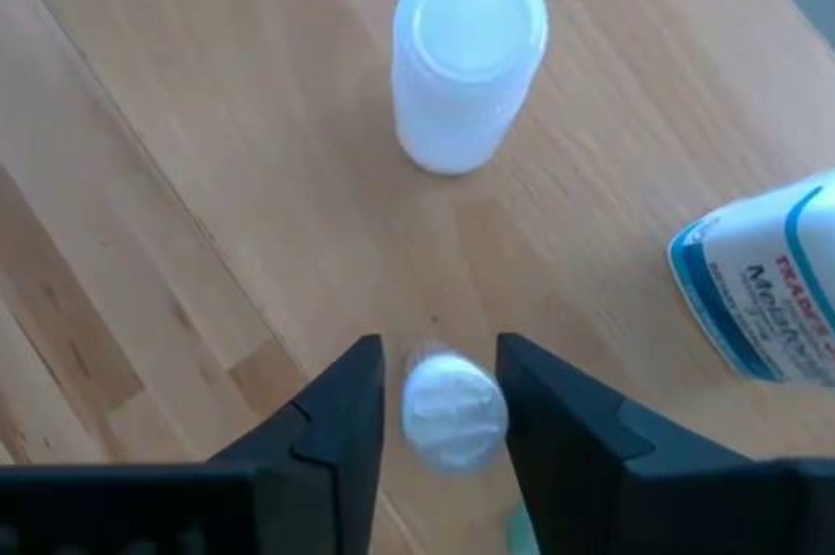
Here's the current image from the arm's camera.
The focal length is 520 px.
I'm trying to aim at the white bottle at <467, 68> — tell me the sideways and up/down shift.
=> Correction is 0.4 cm to the right and 5.6 cm up.
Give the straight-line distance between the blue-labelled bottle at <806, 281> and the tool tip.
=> The fingertips are 7.5 cm from the blue-labelled bottle at <806, 281>.
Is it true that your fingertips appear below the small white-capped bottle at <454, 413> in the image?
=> No.
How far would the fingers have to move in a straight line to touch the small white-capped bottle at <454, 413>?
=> Around 2.4 cm, I'd say.
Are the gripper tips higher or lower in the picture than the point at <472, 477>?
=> The gripper tips are higher in the picture.
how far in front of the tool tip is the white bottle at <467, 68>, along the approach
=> 1.7 cm from the fingertips.
